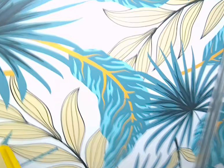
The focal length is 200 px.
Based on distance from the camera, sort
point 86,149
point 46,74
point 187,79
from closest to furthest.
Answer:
point 46,74 < point 86,149 < point 187,79

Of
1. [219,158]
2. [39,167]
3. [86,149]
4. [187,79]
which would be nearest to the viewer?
[39,167]

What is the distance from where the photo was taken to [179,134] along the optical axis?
0.856 m

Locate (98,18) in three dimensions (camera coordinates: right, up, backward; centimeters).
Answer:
(-4.2, 18.1, -60.5)

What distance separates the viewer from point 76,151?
65.8 centimetres

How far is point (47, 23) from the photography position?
21.34 inches

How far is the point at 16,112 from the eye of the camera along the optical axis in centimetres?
54.9

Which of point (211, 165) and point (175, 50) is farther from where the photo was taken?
point (211, 165)

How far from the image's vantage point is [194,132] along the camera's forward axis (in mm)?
897

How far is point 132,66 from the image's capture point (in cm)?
69.0

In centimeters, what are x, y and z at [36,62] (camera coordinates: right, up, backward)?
(-21.8, 5.8, -54.8)

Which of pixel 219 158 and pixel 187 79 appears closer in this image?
pixel 187 79

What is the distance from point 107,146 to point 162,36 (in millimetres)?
416

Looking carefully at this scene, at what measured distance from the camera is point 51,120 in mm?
599

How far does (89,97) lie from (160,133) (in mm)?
353

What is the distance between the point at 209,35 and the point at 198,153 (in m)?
0.502

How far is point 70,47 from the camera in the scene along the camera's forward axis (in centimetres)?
58.3

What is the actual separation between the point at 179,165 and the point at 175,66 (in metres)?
0.436

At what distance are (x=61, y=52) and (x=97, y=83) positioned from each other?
0.493 feet

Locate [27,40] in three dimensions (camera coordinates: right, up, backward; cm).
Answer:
(-23.4, 11.0, -52.7)

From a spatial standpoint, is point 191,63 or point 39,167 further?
point 191,63

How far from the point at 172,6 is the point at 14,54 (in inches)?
21.07

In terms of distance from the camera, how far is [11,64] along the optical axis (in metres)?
0.520
